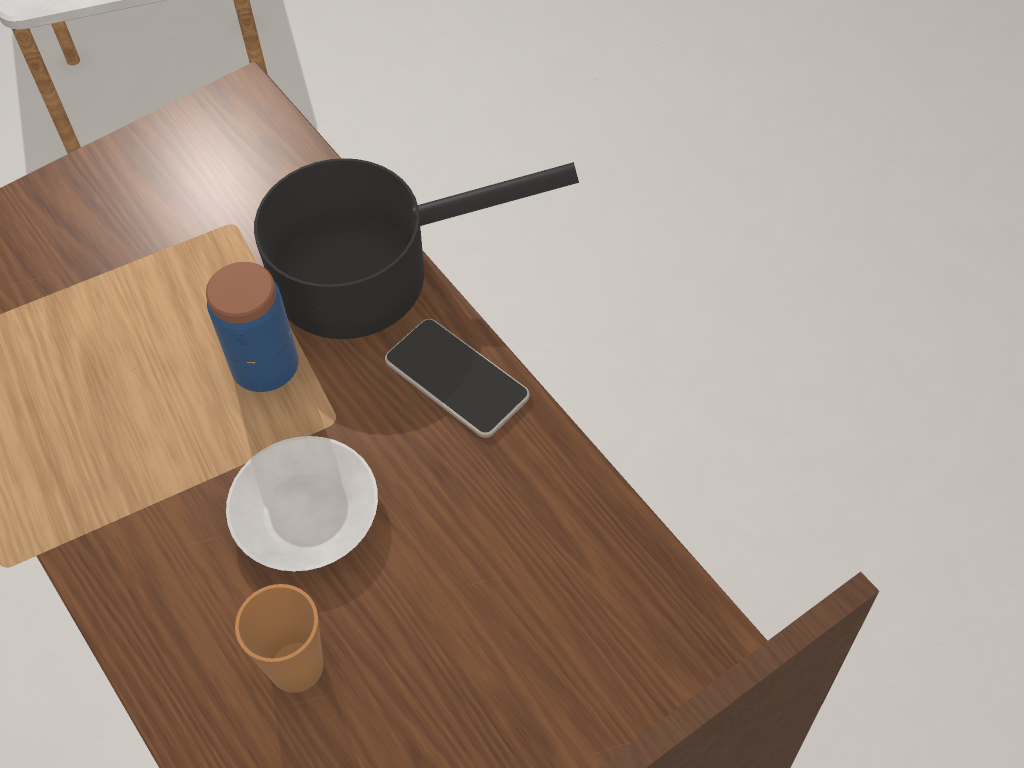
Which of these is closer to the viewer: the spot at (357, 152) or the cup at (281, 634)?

Measured from the camera, the closer of the spot at (357, 152) and the cup at (281, 634) is the cup at (281, 634).

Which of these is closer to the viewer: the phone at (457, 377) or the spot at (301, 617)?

Measured from the camera, the closer of the phone at (457, 377) and the spot at (301, 617) is the spot at (301, 617).

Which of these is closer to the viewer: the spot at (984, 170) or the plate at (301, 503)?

Measured from the camera, the closer of the spot at (984, 170) and the plate at (301, 503) is the plate at (301, 503).

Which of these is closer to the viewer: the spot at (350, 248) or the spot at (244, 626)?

Measured from the camera, the closer of the spot at (350, 248) and the spot at (244, 626) is the spot at (244, 626).

